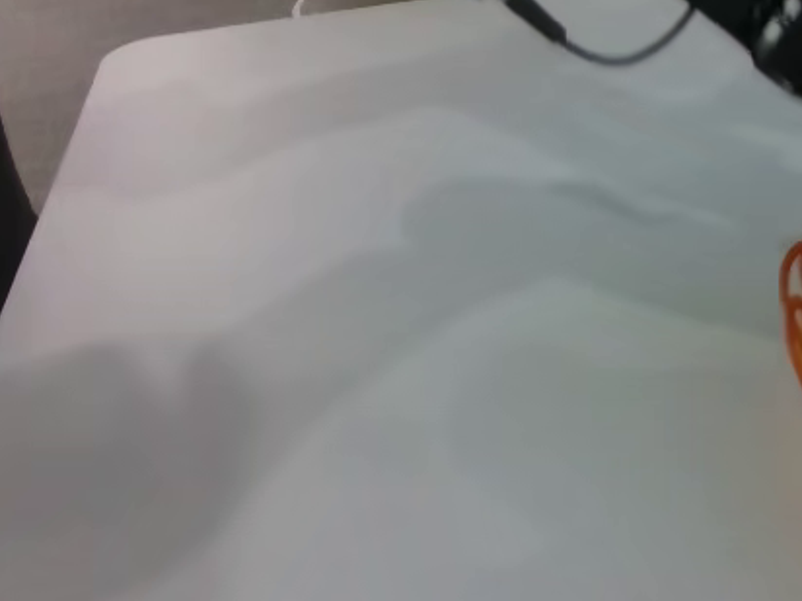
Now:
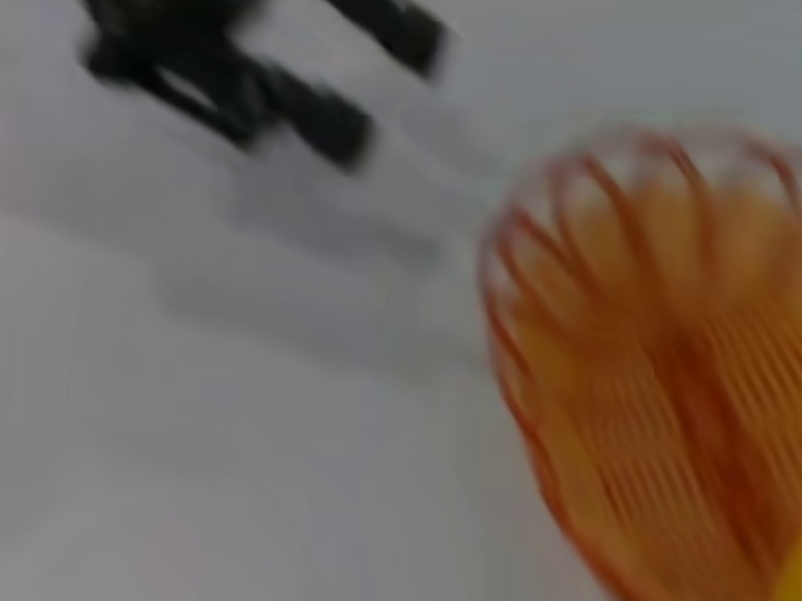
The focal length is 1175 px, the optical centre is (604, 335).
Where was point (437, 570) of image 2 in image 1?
[702, 525]
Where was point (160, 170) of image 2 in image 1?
[481, 219]
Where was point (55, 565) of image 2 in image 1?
[368, 494]
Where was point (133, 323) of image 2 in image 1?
[449, 325]
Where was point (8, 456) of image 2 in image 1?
[338, 413]
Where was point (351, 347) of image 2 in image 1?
[633, 350]
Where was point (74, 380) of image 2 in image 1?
[397, 363]
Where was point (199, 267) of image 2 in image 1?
[507, 287]
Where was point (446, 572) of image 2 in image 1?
[711, 528]
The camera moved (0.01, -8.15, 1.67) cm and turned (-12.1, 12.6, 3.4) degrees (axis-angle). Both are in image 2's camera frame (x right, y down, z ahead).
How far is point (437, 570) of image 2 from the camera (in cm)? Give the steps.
In image 1: (702, 525)
Lens distortion: small
Without the rotation = (702, 525) rotated by (12.1, -12.6, -3.4) degrees = (446, 276)
Shift in y = 276 - 570 = -294 px
Pixels from centre = 276 - 335 = -59 px
Depth = (focal length * move down - pixels from centre * move ahead) / shift = (1175 * (-8.15) - (-59) * 1.67) / (-294) = (-9576.25 - (-98.53)) / (-294) = -9477.72 / (-294) = 32.2 cm
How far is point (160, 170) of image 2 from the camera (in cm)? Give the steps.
In image 1: (481, 219)
Lens distortion: small
Without the rotation = (481, 219) rotated by (12.1, -12.6, -3.4) degrees = (181, -38)
Shift in y = -38 - 170 = -208 px
Pixels from centre = -38 - 335 = -373 px
Depth = (focal length * move down - pixels from centre * move ahead) / shift = (1175 * (-8.15) - (-373) * 1.67) / (-208) = (-9576.25 - (-622.91)) / (-208) = -8953.34 / (-208) = 43.0 cm
